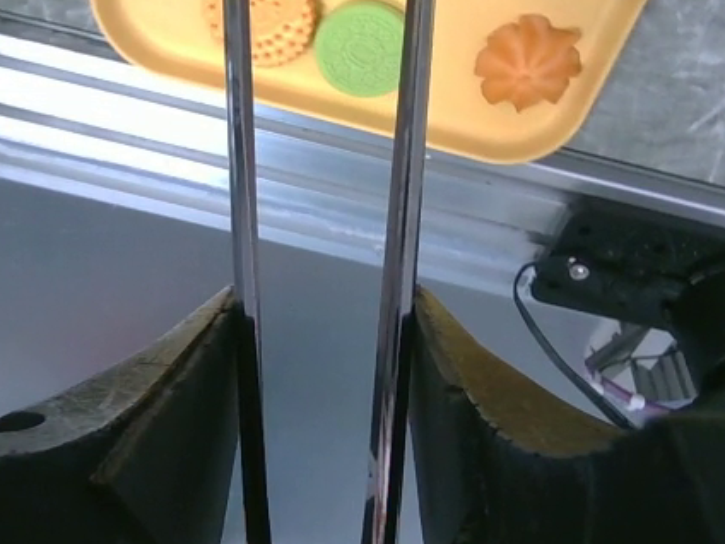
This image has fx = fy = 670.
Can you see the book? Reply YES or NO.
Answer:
NO
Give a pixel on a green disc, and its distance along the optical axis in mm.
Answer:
<358, 47>, 283 millimeters
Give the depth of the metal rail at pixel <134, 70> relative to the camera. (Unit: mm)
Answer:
That's 313 millimeters.
